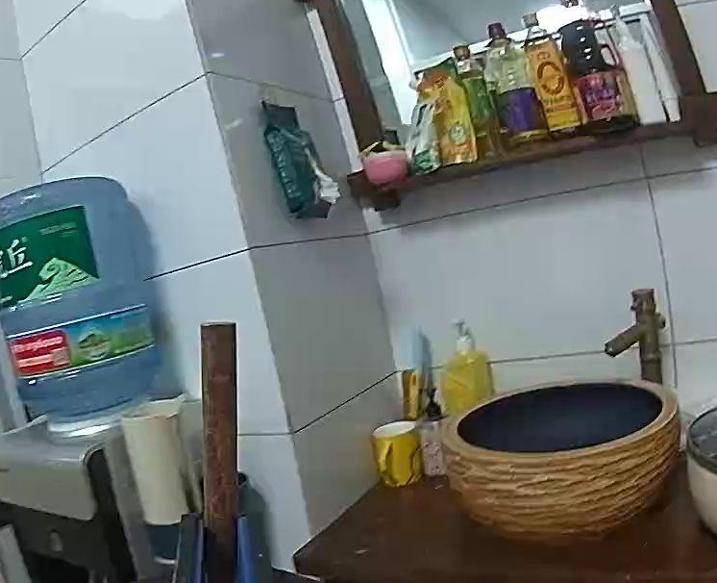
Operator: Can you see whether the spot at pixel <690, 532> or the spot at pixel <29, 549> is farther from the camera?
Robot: the spot at pixel <29, 549>
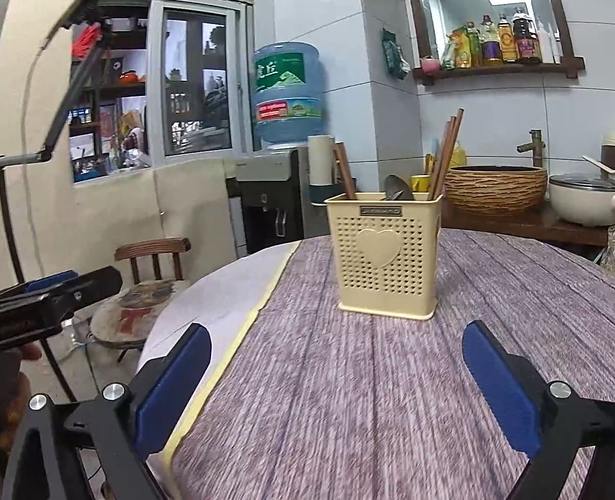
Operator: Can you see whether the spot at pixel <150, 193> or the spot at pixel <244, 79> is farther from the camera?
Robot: the spot at pixel <244, 79>
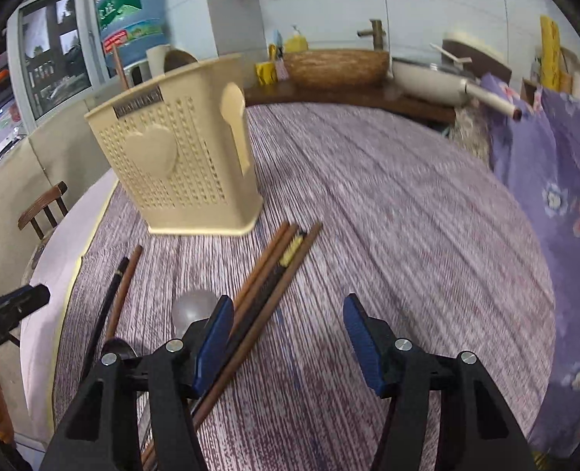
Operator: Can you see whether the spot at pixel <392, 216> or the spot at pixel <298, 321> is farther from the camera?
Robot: the spot at pixel <392, 216>
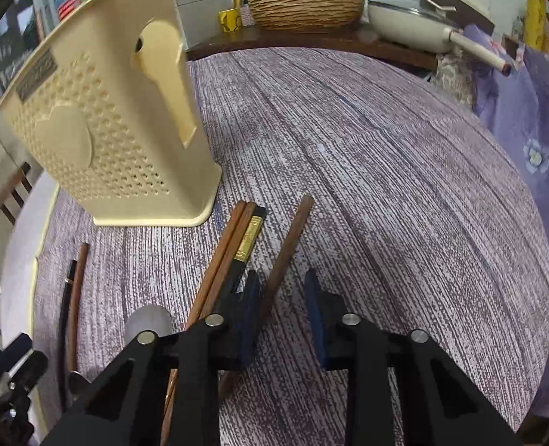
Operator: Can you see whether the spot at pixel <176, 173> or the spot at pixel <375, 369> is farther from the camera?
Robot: the spot at pixel <176, 173>
